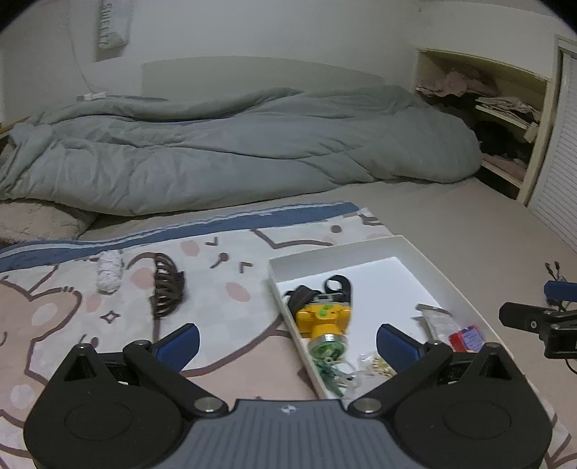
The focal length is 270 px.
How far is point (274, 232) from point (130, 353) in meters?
0.47

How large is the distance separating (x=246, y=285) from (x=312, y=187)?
408 mm

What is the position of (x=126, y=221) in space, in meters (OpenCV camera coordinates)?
(-0.411, -0.106, 0.591)

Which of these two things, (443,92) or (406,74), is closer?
(443,92)

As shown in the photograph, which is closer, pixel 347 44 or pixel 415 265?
pixel 415 265

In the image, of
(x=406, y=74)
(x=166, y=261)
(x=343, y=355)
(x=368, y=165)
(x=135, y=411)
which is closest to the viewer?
(x=135, y=411)

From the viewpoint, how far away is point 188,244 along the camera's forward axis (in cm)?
47.4

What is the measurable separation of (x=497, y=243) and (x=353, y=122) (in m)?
0.63

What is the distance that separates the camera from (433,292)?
0.43 meters

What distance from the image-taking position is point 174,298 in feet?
1.20

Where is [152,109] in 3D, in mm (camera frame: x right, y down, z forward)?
(-440, -500, 688)

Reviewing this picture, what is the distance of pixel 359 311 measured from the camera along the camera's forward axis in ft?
1.32

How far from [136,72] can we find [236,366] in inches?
44.84

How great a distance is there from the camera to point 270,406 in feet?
0.20

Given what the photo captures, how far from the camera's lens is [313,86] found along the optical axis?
104.9cm

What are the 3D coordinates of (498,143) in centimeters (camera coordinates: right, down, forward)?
(109.6, -62.7, 97.3)

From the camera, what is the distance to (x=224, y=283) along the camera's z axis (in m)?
0.43

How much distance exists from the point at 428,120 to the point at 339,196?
676 mm

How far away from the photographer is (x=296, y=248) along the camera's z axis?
20.15 inches

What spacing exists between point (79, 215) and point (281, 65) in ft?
3.24

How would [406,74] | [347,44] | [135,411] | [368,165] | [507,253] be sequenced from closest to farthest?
[135,411] → [507,253] → [368,165] → [347,44] → [406,74]

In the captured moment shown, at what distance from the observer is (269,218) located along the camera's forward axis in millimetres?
591

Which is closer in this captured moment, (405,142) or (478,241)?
(478,241)
